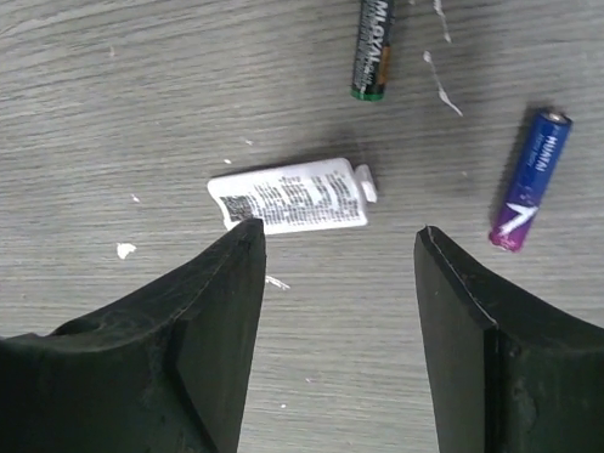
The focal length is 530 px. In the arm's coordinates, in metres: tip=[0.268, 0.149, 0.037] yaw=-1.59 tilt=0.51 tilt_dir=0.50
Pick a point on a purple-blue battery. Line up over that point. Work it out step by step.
Purple-blue battery: pixel (552, 125)
Where the gripper would land: (356, 204)
Gap right in the image ≈ 0.053 m
Gap up in the image ≈ 0.032 m
Image right, in the arm's axes = (cos(yaw), sin(yaw)) = (cos(-1.59), sin(-1.59)) = (-0.019, -1.000)
Image up, in the arm's axes = (-sin(yaw), cos(yaw)) = (1.000, -0.019)
Move = gap right × image right + gap up × image up = 0.053 × (-0.019, -1.000) + 0.032 × (1.000, -0.019) = (0.031, -0.054) m
Target = tip + move = (0.268, 0.149) + (0.031, -0.054) = (0.299, 0.095) m
Length of the move = √(0.031² + (-0.054)²) = 0.062 m
Lined up to begin with (within 0.02 m)? 0.062 ≥ 0.02, so no
